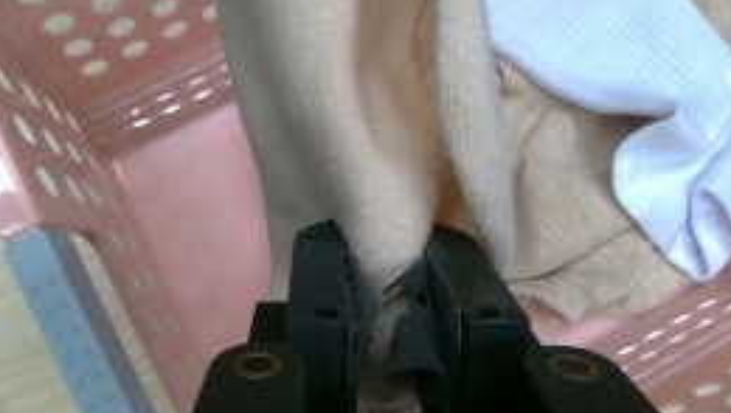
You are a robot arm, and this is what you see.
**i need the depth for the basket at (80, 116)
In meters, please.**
0.208 meters

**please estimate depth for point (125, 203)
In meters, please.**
0.213 meters

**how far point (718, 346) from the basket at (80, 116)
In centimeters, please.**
24.8 centimeters

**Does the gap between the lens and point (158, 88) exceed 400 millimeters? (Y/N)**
N

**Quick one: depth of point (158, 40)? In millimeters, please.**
208 millimeters

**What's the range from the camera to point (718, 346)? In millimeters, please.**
234 millimeters

